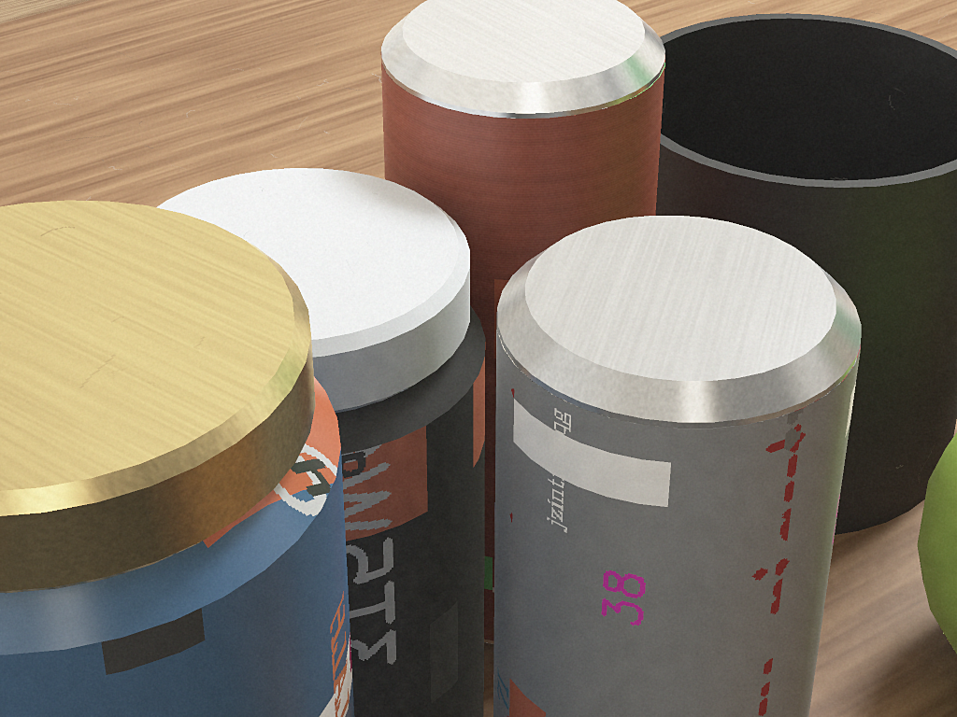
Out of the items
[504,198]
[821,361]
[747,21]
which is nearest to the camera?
[821,361]

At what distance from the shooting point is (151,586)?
0.221 m

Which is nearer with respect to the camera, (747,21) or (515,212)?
(515,212)

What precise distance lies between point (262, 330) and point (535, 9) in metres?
0.139

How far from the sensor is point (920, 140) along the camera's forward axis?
452mm

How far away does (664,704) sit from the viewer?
28.1 cm

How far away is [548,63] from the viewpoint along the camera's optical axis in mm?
335

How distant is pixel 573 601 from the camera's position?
10.86 inches

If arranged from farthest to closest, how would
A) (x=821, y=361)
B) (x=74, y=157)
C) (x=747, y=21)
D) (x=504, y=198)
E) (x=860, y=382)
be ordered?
(x=74, y=157) > (x=747, y=21) > (x=860, y=382) > (x=504, y=198) > (x=821, y=361)

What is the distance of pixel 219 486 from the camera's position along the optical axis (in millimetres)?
221

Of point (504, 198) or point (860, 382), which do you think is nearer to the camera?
point (504, 198)

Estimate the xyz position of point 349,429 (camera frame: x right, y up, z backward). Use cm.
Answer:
(-2.1, -1.2, -30.6)

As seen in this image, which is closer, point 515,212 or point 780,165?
point 515,212

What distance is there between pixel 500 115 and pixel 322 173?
0.036m

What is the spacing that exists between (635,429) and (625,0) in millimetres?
459

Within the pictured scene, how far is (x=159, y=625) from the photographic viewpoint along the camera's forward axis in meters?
0.221

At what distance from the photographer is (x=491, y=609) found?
393 mm

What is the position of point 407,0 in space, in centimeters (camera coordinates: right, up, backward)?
(-2.6, 13.2, -68.8)

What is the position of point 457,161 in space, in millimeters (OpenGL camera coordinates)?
(-4, 35, -336)

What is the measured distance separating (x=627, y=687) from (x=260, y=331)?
8.5 centimetres

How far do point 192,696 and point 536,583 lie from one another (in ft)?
0.223

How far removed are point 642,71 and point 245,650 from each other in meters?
0.149

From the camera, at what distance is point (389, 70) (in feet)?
1.120
